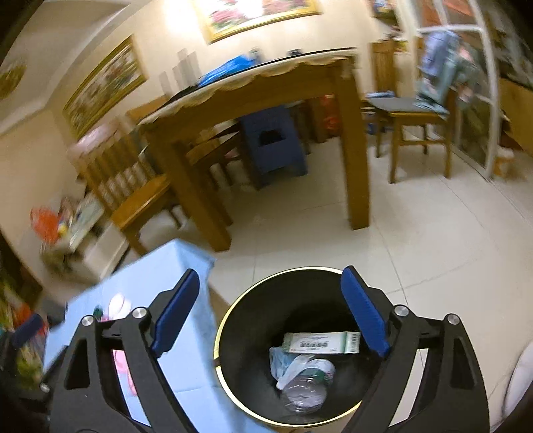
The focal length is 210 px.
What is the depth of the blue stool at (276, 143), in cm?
142.4
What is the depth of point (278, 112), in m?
1.209
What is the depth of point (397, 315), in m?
0.061
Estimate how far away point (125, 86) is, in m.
1.722
